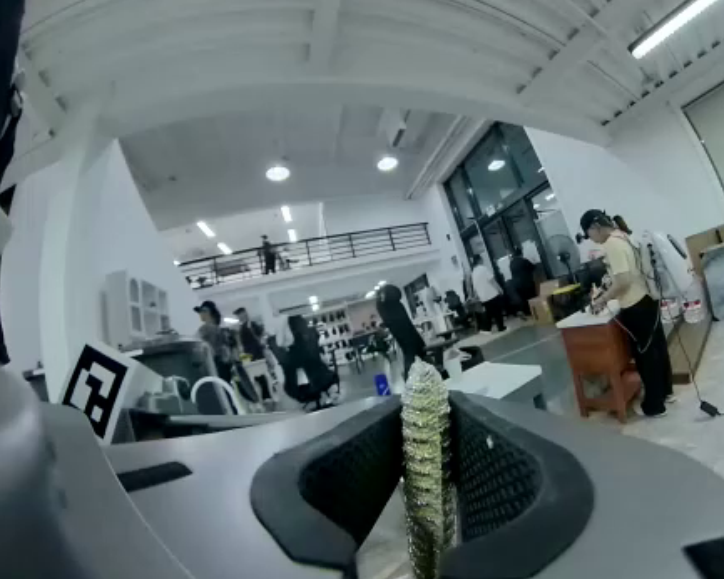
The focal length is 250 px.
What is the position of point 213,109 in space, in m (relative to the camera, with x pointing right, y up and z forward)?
(-1.005, 1.091, 1.347)

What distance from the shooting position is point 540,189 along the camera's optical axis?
3539 mm

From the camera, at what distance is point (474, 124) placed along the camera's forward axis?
4225 mm

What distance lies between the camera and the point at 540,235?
3.777m

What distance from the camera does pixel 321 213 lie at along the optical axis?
6.174 m

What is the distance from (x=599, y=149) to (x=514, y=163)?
1871 millimetres

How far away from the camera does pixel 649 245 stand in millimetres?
824

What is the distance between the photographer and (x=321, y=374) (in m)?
2.486

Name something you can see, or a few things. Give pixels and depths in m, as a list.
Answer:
- scrubber (425, 457): 0.081 m

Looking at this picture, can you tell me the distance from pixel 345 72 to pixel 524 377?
203.3 cm

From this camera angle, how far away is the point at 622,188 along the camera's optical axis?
2035mm

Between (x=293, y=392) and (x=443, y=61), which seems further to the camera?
(x=293, y=392)

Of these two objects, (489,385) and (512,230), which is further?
(512,230)

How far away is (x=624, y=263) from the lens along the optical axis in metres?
0.940

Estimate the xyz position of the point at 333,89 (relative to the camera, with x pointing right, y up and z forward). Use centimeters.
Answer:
(-24.9, 128.1, 140.1)

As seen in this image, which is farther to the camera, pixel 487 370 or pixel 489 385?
pixel 487 370

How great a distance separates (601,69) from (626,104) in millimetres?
1061

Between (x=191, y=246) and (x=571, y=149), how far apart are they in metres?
7.664
